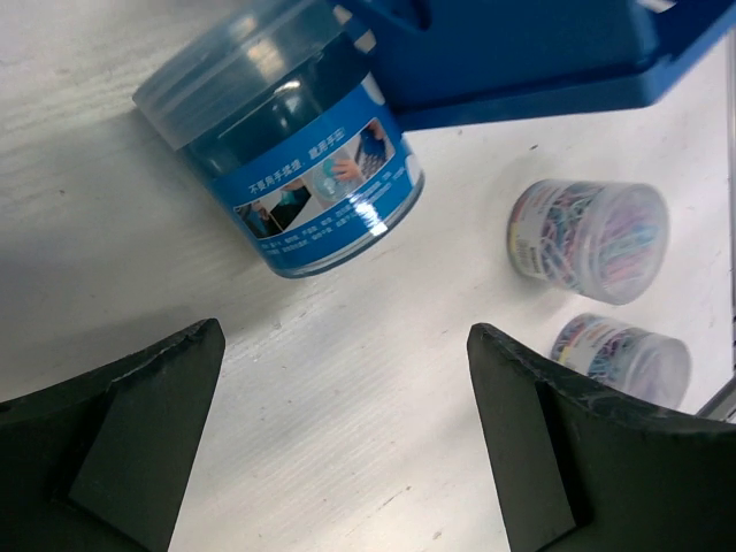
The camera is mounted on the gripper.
The camera is separated from the blue jar at (288, 161) by 5 inches.
From the look of it, pixel (153, 90) is 5 inches from the camera.
Comparing pixel (25, 467) with pixel (428, 59), the object at greater depth is pixel (428, 59).
Between pixel (251, 108) and pixel (646, 214), the greater distance from the camera belongs to pixel (646, 214).
